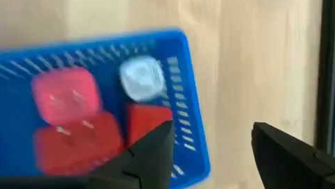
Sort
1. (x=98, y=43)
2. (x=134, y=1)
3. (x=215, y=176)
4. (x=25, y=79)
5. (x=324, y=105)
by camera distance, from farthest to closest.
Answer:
1. (x=324, y=105)
2. (x=215, y=176)
3. (x=134, y=1)
4. (x=25, y=79)
5. (x=98, y=43)

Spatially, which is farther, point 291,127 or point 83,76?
point 291,127

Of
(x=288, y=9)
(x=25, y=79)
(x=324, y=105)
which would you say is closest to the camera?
(x=25, y=79)

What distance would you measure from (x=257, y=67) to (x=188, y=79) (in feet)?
0.405

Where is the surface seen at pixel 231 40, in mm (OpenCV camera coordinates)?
(68, -58, 235)

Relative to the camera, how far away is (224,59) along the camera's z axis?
233mm

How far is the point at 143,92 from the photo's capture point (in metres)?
0.168

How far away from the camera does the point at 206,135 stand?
23.0 centimetres

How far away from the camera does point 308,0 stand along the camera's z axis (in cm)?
27.0

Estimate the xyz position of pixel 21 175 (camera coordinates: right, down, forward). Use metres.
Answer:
(-0.107, 0.060, 0.179)

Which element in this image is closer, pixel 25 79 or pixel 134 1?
pixel 25 79

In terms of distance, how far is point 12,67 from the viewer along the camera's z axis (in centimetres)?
14.7

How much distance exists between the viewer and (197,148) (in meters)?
0.170

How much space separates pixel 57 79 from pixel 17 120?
62mm

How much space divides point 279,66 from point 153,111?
0.177m

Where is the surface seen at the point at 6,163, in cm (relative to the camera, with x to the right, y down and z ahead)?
(-11.6, 5.0, 17.5)

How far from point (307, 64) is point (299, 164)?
0.261 metres

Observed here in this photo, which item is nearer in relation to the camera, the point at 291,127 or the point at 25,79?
the point at 25,79

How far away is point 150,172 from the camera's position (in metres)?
0.067

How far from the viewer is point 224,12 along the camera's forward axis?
230 millimetres

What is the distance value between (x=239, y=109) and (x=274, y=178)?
0.170 meters

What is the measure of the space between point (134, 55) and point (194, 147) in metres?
0.085

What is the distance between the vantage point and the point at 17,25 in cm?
17.3
